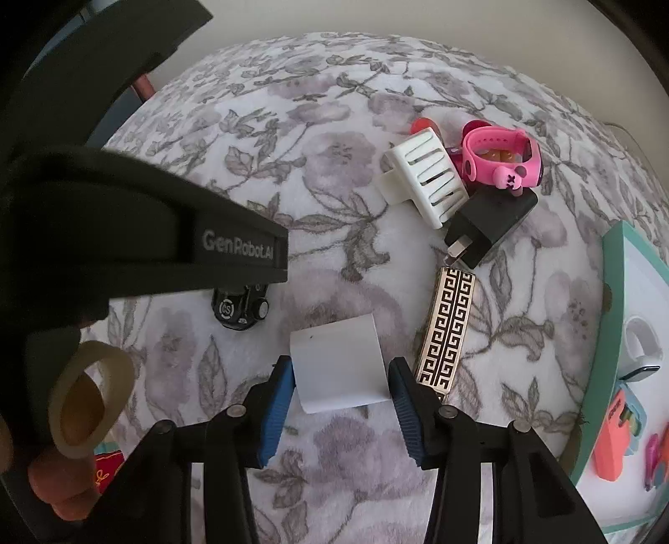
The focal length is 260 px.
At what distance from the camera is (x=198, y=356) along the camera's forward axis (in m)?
0.148

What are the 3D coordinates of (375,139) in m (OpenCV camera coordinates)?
(0.030, -0.127, 0.181)

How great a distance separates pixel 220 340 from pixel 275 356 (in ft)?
0.132

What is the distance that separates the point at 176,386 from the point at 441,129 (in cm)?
28.4

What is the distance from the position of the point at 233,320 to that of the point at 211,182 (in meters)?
0.141

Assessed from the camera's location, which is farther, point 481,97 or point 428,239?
point 481,97

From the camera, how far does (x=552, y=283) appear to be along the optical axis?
127mm

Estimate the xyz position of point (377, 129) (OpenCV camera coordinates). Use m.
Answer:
(0.033, -0.141, 0.185)

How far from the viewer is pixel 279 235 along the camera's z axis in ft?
0.241

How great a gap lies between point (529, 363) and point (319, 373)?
4.75 inches

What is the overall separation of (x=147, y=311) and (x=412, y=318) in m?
0.196

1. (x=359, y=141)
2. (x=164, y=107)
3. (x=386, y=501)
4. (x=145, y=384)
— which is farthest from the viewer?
(x=164, y=107)

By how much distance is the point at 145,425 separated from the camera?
0.443ft

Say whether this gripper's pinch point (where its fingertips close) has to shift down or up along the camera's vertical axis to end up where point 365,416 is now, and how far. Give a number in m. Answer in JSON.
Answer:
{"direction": "down", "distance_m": 0.028}

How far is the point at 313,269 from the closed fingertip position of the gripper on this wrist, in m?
0.060

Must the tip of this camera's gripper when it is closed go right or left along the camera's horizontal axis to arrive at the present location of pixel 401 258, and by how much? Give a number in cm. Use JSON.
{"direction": "right", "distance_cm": 3.5}

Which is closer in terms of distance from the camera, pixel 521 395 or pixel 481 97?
pixel 521 395

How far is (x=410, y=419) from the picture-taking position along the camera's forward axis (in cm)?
8.0

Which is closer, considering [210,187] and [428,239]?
[428,239]

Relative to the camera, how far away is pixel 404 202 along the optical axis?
15.9 cm

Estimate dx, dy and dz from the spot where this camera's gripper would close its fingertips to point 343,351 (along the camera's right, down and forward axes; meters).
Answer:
(0.001, -0.012, -0.019)

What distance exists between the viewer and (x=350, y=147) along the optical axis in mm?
182

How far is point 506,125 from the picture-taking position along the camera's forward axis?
171 millimetres

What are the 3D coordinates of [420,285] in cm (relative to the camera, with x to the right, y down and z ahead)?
(4.6, -0.5, 14.1)

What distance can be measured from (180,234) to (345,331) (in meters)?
0.088

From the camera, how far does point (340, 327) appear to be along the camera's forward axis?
11.5 cm

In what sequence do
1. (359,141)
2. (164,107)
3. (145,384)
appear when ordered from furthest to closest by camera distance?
(164,107) → (359,141) → (145,384)
